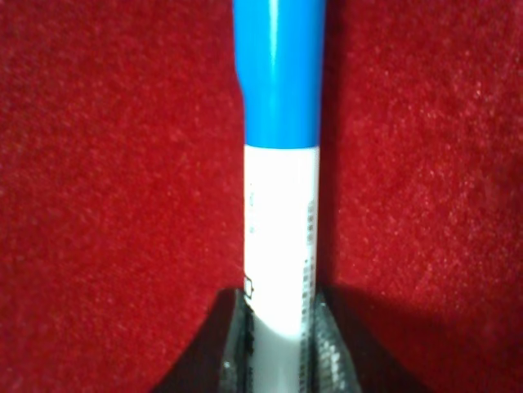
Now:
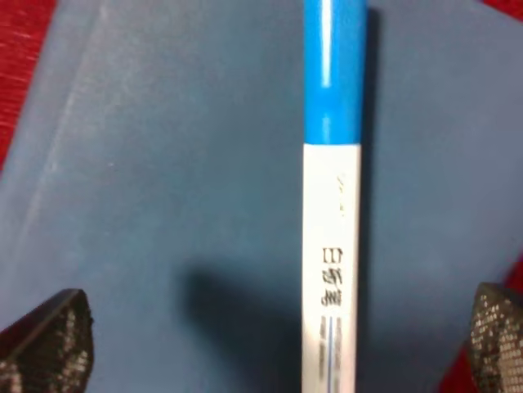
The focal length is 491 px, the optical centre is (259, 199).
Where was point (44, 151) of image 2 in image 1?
out of view
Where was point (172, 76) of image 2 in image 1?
out of view
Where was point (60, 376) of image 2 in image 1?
on the gripper
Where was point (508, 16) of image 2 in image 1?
out of view
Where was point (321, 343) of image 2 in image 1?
out of view
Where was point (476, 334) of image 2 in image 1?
on the gripper
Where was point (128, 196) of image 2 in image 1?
out of view
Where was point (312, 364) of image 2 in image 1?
out of view
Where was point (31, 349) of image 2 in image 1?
on the gripper
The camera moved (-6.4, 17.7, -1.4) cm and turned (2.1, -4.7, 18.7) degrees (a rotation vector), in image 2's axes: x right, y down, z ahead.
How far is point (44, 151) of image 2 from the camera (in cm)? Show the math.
Match in image 1: out of view, so can't triangulate
Estimated depth ~ 14.9 cm
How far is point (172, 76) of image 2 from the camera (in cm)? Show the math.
Match in image 1: out of view, so can't triangulate
Estimated depth ~ 14.3 cm
